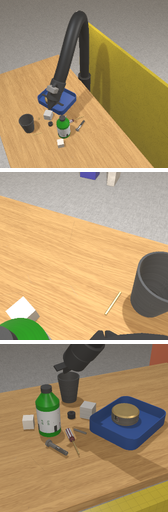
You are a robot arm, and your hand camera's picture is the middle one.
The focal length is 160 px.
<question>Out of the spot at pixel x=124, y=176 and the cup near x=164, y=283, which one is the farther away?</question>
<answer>Out of the spot at pixel x=124, y=176 and the cup near x=164, y=283, the one further from the camera is the spot at pixel x=124, y=176.</answer>
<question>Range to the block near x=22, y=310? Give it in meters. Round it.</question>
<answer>The distance from the camera to the block near x=22, y=310 is 0.24 meters.</answer>
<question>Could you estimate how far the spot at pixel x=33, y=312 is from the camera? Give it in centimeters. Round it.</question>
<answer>The spot at pixel x=33, y=312 is at a depth of 24 centimeters.</answer>
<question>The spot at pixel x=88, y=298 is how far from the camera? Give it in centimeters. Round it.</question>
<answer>The spot at pixel x=88, y=298 has a depth from the camera of 28 centimeters.</answer>
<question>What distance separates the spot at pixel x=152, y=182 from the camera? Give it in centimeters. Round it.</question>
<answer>From the lens, the spot at pixel x=152, y=182 is about 168 centimeters away.</answer>
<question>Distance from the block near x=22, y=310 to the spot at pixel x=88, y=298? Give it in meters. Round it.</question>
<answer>Going straight from the spot at pixel x=88, y=298 to the block near x=22, y=310 covers 0.11 meters.</answer>
